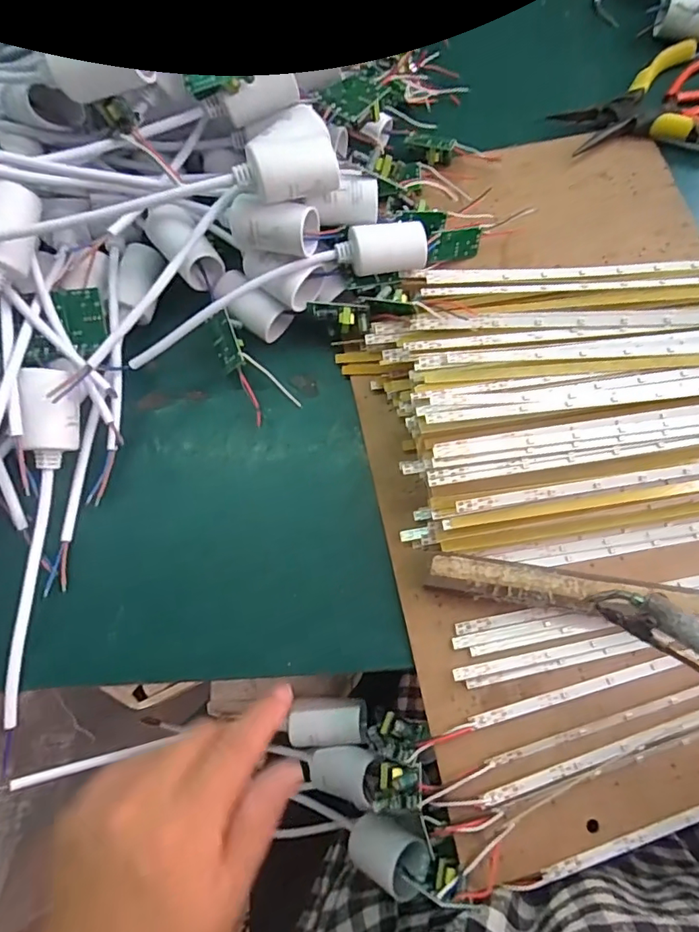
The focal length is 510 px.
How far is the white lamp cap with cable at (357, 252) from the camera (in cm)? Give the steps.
Edges: (130, 361), (427, 256)
True size ≈ 18.6 cm
Apparent size = √((427 - 130)² + (361 - 256)²) = 315 px
Distance = focal length · true size / apparent size = 510 · 18.6 / 315 = 30.1 cm
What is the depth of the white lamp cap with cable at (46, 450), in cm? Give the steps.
Edges: (24, 366), (6, 777)
True size ≈ 22.0 cm
Apparent size = √((24 - 6)² + (777 - 366)²) = 411 px
Distance = focal length · true size / apparent size = 510 · 22.0 / 411 = 27.3 cm
